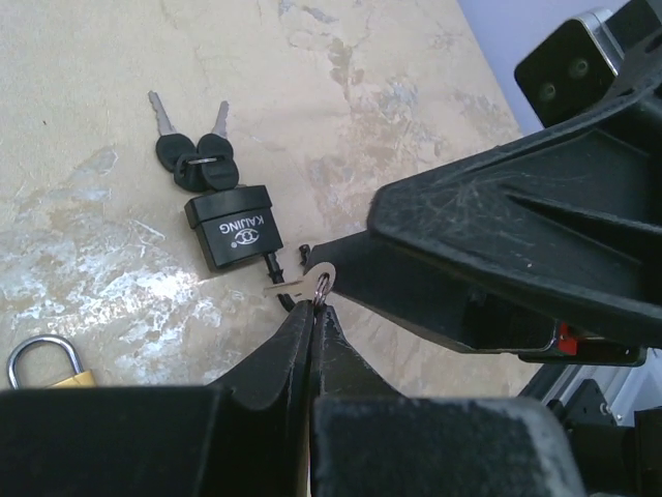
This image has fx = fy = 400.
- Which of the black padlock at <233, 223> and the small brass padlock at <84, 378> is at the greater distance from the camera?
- It's the black padlock.
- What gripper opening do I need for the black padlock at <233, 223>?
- Approximately 5.3 cm.
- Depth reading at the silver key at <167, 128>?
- Roughly 28.5 cm.
